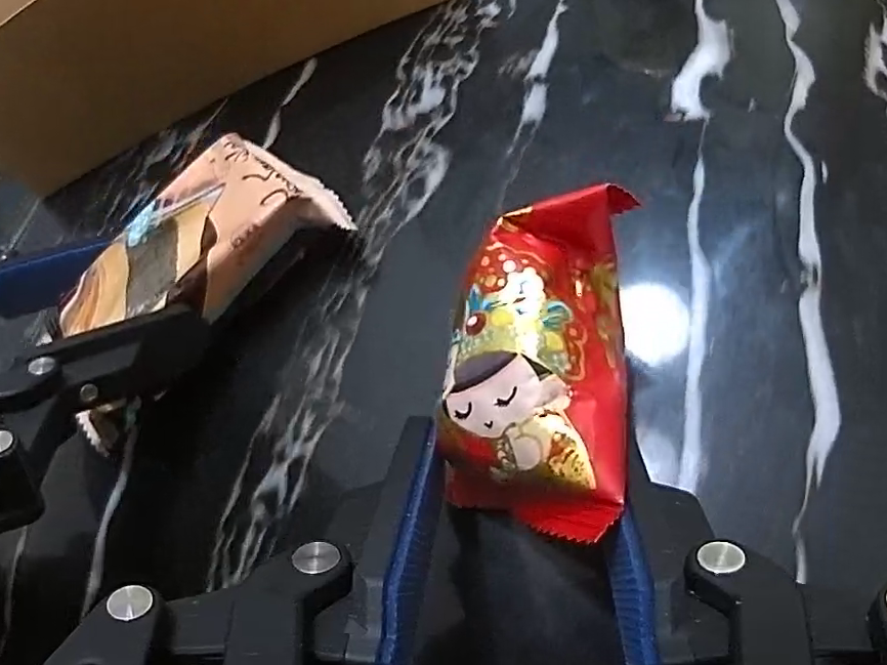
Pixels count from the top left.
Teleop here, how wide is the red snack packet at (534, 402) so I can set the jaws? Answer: The span of the red snack packet at (534, 402) from edge to edge is 31 mm.
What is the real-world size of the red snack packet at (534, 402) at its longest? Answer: At full length, the red snack packet at (534, 402) measures close to 58 mm.
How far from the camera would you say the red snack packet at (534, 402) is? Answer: The red snack packet at (534, 402) is at a depth of 100 mm.
